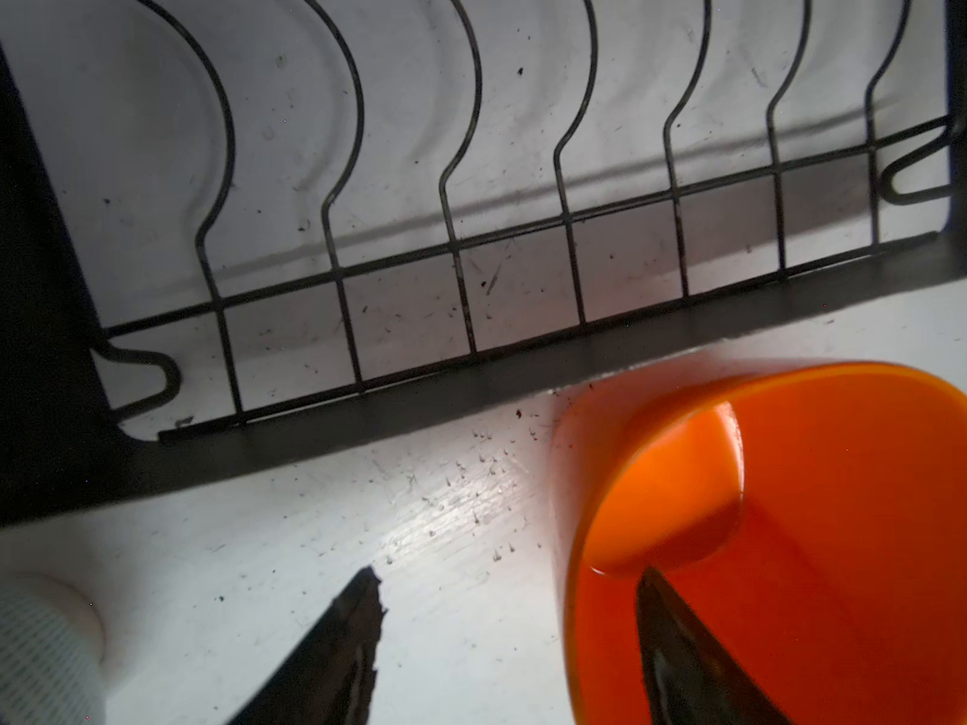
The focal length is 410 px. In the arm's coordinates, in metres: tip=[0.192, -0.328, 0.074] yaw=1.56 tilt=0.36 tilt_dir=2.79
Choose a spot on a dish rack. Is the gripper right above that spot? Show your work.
Dish rack: at (37, 446)
Where the gripper would land: (479, 469)
Gap right in the image ≈ -0.106 m
Gap up in the image ≈ 0.031 m
Image right, in the arm's axes = (cos(yaw), sin(yaw)) = (cos(1.56), sin(1.56)) = (0.011, 1.000)
Image up, in the arm's axes = (-sin(yaw), cos(yaw)) = (-1.000, 0.011)
Move = gap right * image right + gap up * image up = -0.106 * (0.011, 1.000) + 0.031 * (-1.000, 0.011) = (-0.032, -0.106) m
New position = tip + move = (0.192, -0.328) + (-0.032, -0.106) = (0.160, -0.434) m
Length of the move = sqrt((-0.032)^2 + (-0.106)^2) = 0.111 m
Lined up (within 0.02 m)? 0.111 >= 0.02, so no
